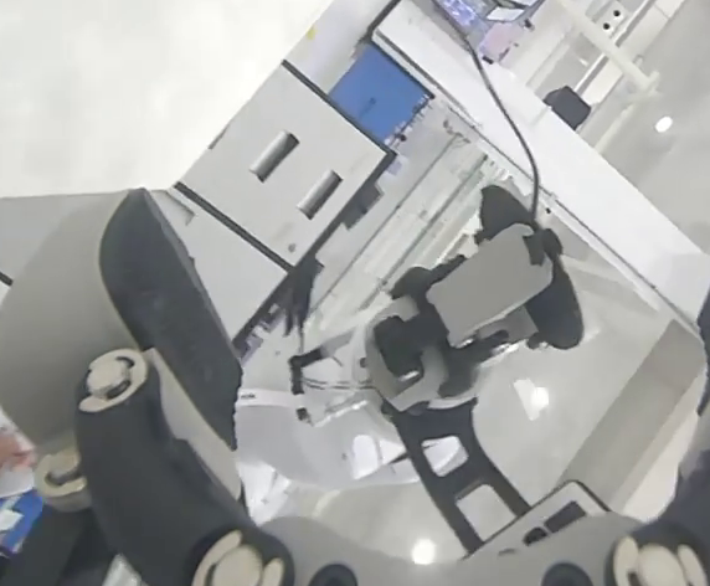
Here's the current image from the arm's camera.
In this image, the depth of the spot at (667, 258) is roughly 4.03 m.
In this image, the depth of the spot at (659, 379) is roughly 3.95 m.
In this image, the depth of the spot at (265, 236) is roughly 1.29 m.
In this image, the depth of the spot at (186, 487) is roughly 0.08 m.
In this image, the depth of the spot at (155, 487) is roughly 0.07 m.
In this image, the depth of the spot at (464, 80) is roughly 4.18 m.
The depth of the spot at (31, 176) is 0.37 m.
